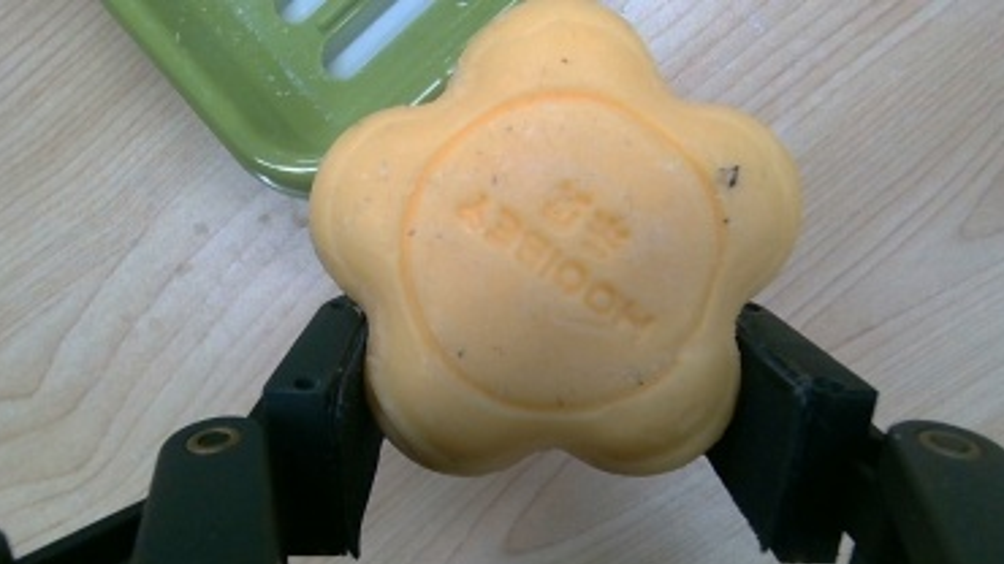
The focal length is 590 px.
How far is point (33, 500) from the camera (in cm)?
17.2
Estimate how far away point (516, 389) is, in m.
0.072
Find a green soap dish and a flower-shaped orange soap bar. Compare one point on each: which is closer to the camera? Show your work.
Green soap dish: pixel (283, 69), depth ≈ 14.4 cm
Flower-shaped orange soap bar: pixel (554, 220), depth ≈ 6.8 cm
Compare the depths: 6.8 < 14.4
Closer: flower-shaped orange soap bar
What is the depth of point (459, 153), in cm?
6.8
